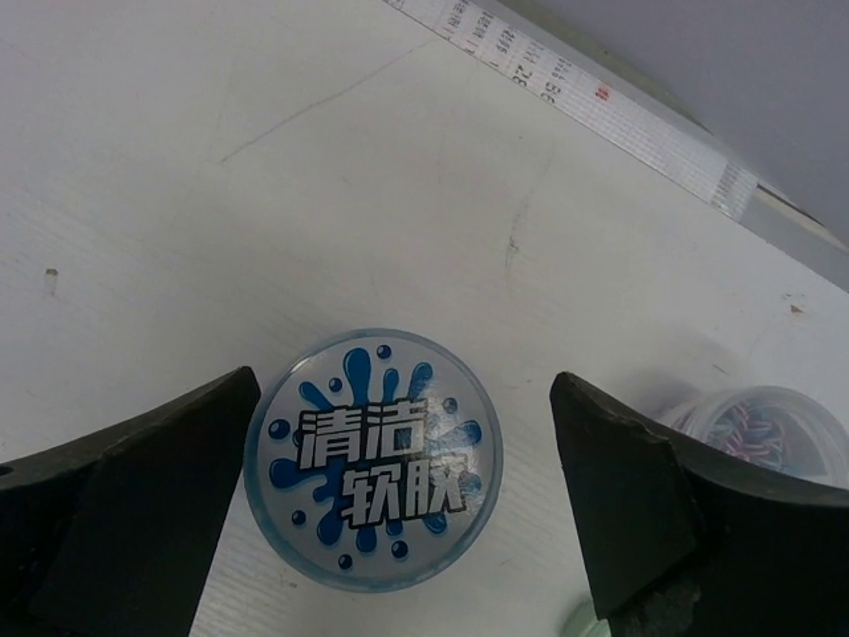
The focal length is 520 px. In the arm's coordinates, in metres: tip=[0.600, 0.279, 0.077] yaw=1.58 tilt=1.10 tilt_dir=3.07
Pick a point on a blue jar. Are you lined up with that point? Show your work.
Blue jar: pixel (374, 458)
Where the gripper would land if lowered vertically: (402, 384)
Gap right in the image ≈ -0.008 m
Gap up in the image ≈ -0.020 m
Image right, in the arm's axes = (cos(yaw), sin(yaw)) = (cos(1.58), sin(1.58)) = (-0.009, 1.000)
Image up, in the arm's axes = (-sin(yaw), cos(yaw)) = (-1.000, -0.009)
Move = gap right · image right + gap up · image up = -0.008 · (-0.009, 1.000) + (-0.020) · (-1.000, -0.009) = (0.020, -0.008) m
Target = tip + move = (0.600, 0.279) + (0.020, -0.008) = (0.620, 0.271) m
Length of the move = √(0.020² + (-0.008)²) = 0.022 m
Lined up (within 0.02 m)? 0.022 ≥ 0.02, so no
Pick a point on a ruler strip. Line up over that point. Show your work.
Ruler strip: pixel (597, 98)
Where the gripper would land if lowered vertically: (402, 384)
Gap right in the image ≈ 0.092 m
Gap up in the image ≈ 0.135 m
Image right, in the arm's axes = (cos(yaw), sin(yaw)) = (cos(1.58), sin(1.58)) = (-0.009, 1.000)
Image up, in the arm's axes = (-sin(yaw), cos(yaw)) = (-1.000, -0.009)
Move = gap right · image right + gap up · image up = 0.092 · (-0.009, 1.000) + 0.135 · (-1.000, -0.009) = (-0.136, 0.091) m
Target = tip + move = (0.600, 0.279) + (-0.136, 0.091) = (0.464, 0.370) m
Length of the move = √((-0.136)² + 0.091²) = 0.164 m
Lined up already (within 0.02 m)? 0.164 ≥ 0.02, so no
